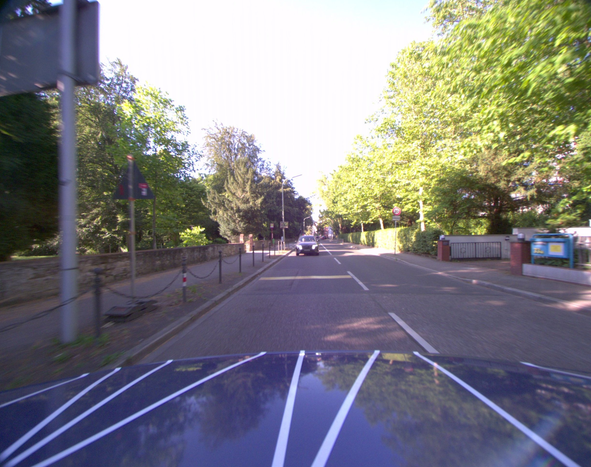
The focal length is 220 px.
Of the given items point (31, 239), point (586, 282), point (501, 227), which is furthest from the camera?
point (501, 227)

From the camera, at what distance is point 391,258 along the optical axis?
14.5 meters

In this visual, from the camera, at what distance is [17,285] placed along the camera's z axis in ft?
15.6

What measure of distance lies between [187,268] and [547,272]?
45.0 ft

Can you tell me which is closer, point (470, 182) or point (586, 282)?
point (586, 282)

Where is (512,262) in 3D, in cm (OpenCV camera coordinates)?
(786, 106, 773)

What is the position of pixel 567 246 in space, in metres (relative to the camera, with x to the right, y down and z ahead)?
(7.79, 0.38, 6.07)

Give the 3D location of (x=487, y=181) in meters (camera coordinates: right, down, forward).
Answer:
(11.45, -3.07, 12.89)

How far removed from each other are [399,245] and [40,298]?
19.4 metres

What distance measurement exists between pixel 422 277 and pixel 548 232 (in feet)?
13.4

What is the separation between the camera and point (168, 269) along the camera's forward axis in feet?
31.1

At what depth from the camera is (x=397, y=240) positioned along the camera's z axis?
18.3m

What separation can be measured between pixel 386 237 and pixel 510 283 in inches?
572

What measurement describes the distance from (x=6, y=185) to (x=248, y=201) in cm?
1617

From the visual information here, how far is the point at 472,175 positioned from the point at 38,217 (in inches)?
781

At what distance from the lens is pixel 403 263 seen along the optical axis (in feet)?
41.1

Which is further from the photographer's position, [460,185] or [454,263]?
[460,185]

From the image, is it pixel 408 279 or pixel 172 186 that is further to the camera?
pixel 172 186

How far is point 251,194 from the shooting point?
73.7ft

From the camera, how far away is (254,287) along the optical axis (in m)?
7.65

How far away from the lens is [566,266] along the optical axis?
251 inches

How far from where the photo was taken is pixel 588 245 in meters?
6.54

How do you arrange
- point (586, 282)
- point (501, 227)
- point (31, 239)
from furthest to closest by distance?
point (501, 227), point (31, 239), point (586, 282)
